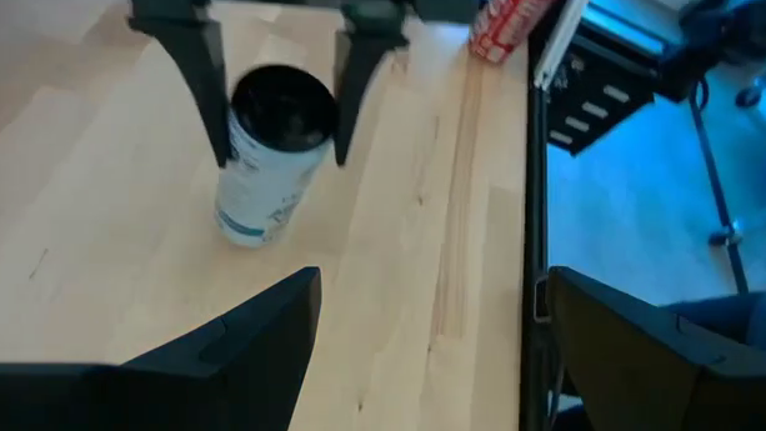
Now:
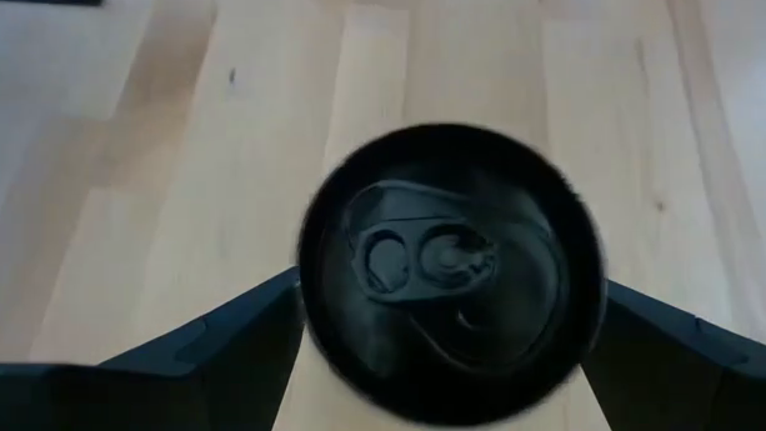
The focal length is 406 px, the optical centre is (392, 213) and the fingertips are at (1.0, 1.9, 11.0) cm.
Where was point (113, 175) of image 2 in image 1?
[65, 82]
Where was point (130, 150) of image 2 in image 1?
[83, 71]
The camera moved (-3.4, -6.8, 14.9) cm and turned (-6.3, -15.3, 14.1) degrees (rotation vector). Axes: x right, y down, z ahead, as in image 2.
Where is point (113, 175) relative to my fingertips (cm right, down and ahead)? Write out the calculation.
Match in image 1: (65, 82)
Lens distortion: small
Corrected for the turn = (65, 82) rotated by (6.3, 15.3, -14.1) degrees = (185, 118)
Disparity in x = 185 − 113 = 72 px
Pixels from centre = 185 − 392 = -207 px
Depth = (focal length × move right − pixels from centre × move ahead) ÷ disparity = (406 × (-3.4) − (-207) × 14.9) ÷ 72 = (-1380.4 − (-3084.3)) ÷ 72 = 1703.9 ÷ 72 = 23.7 cm
Right of the camera ≈ -16.5 cm
Down from the camera ≈ -2.2 cm
Offset = (right, down, depth) − fingertips = (-16.5, -2.2, 23.7) − (1.0, 1.9, 11.0) = (-17.5, -4.1, 12.7) cm
Is that point where the fingertips would close? no
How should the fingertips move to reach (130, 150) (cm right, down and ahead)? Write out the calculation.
Match in image 1: (83, 71)
Lens distortion: small
Corrected for the turn = (83, 71) rotated by (6.3, 15.3, -14.1) degrees = (195, 104)
Disparity in x = 195 − 130 = 65 px
Pixels from centre = 195 − 392 = -197 px
Depth = (focal length × move right − pixels from centre × move ahead) ÷ disparity = (406 × (-3.4) − (-197) × 14.9) ÷ 65 = (-1380.4 − (-2935.3)) ÷ 65 = 1554.9 ÷ 65 = 23.9 cm
Right of the camera ≈ -15.6 cm
Down from the camera ≈ -3.7 cm
Offset = (right, down, depth) − fingertips = (-15.6, -3.7, 23.9) − (1.0, 1.9, 11.0) = (-16.6, -5.6, 12.9) cm
Is that point where the fingertips would close? no
